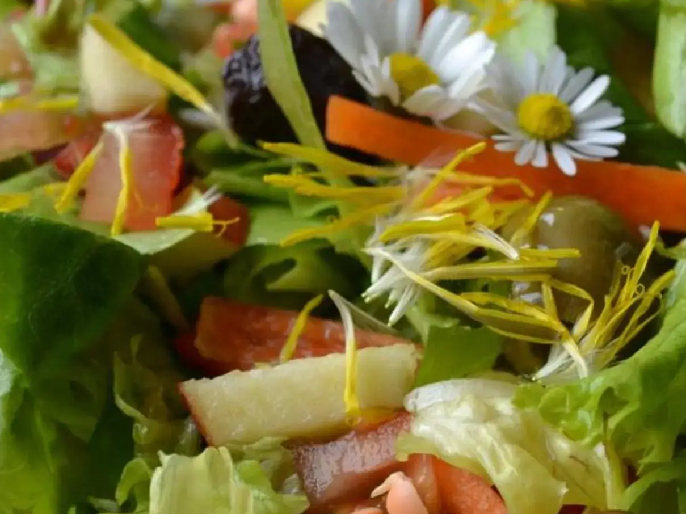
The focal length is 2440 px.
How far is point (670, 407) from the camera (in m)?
0.269
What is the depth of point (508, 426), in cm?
27.1
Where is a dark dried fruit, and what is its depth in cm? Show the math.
Location: (264, 105)
Edges: (228, 106), (346, 64)
Apparent size = sqrt((346 - 228)^2 + (106 - 64)^2) = 125 px
Physical size: about 1.5 cm
Depth = focal length * physical size / apparent size = 2440 * 1.5 / 125 = 29.3 cm
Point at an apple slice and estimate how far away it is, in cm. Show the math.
Location: (298, 396)
Edges: (191, 416), (414, 372)
Apparent size = sqrt((414 - 191)^2 + (416 - 372)^2) = 227 px
Physical size: about 2.7 cm
Depth = focal length * physical size / apparent size = 2440 * 2.7 / 227 = 29.0 cm
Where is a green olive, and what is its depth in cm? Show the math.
Location: (588, 243)
Edges: (573, 197), (598, 302)
Apparent size = sqrt((598 - 573)^2 + (302 - 197)^2) = 108 px
Physical size: about 1.3 cm
Depth = focal length * physical size / apparent size = 2440 * 1.3 / 108 = 29.4 cm
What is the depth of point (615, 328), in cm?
28.1
